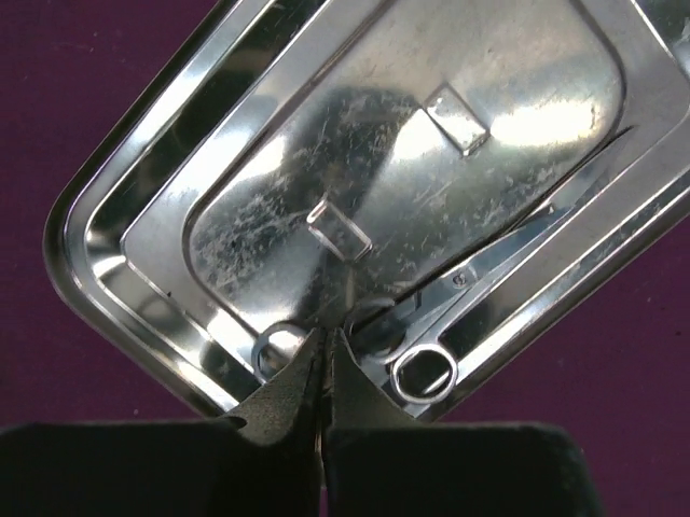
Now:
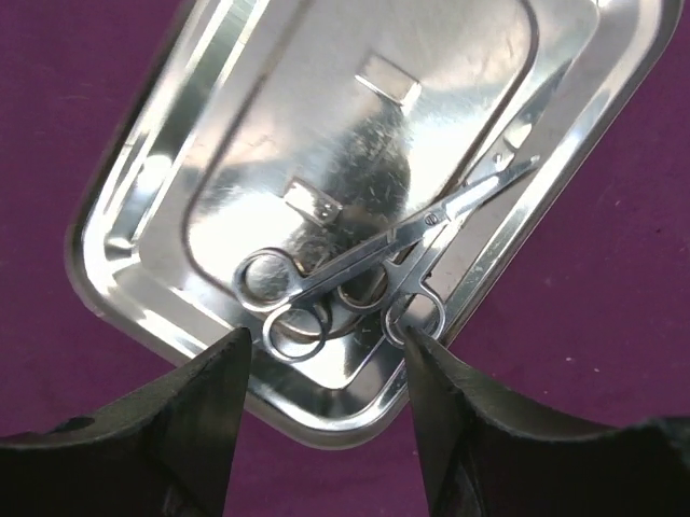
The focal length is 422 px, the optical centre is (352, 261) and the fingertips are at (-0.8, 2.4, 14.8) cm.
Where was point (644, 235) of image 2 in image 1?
[663, 335]
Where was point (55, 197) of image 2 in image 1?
[34, 161]
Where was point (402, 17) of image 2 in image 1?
[488, 52]
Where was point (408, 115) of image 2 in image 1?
[467, 163]
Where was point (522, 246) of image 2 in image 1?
[553, 326]
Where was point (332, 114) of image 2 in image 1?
[384, 143]
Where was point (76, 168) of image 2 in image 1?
[66, 132]
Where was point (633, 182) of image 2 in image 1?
[669, 282]
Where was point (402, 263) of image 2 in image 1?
[424, 316]
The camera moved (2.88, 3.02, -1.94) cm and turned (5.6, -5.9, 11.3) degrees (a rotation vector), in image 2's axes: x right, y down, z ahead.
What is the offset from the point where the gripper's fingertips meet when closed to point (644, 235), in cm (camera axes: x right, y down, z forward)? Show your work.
Match in image 1: (663, 335)
Lens distortion: small
Without the rotation = (663, 335) rotated by (-5.6, 5.9, -11.3) degrees = (756, 312)
Disparity in x = 756 − 644 = 112 px
Pixels from centre = 756 − 352 = 404 px
Depth = (focal length × move right − pixels from centre × move ahead) / disparity = (422 × 2.88 − 404 × (-1.94)) / 112 = (1215.36 − (-783.76)) / 112 = 1999.12 / 112 = 17.8 cm
Right of the camera ≈ 12.5 cm
Down from the camera ≈ -1.1 cm
From the fingertips = (right, down, depth) − fingertips = (12.5, -1.1, 17.8) − (-0.8, 2.4, 14.8) = (13.3, -3.5, 3.0) cm
Between the fingers? no
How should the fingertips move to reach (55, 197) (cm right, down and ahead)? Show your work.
Match in image 1: (34, 161)
Lens distortion: small
Without the rotation = (34, 161) rotated by (-5.6, 5.9, -11.3) degrees = (92, 263)
Disparity in y = 263 − 197 = 66 px
Pixels from centre = 263 − 261 = 2 px
Depth = (focal length × move down − pixels from centre × move ahead) / disparity = (422 × 3.02 − 2 × (-1.94)) / 66 = (1274.44 − (-3.88)) / 66 = 1278.32 / 66 = 19.4 cm
Right of the camera ≈ -13.8 cm
Down from the camera ≈ -3.0 cm
From the fingertips = (right, down, depth) − fingertips = (-13.8, -3.0, 19.4) − (-0.8, 2.4, 14.8) = (-13.0, -5.4, 4.6) cm
Between the fingers? no
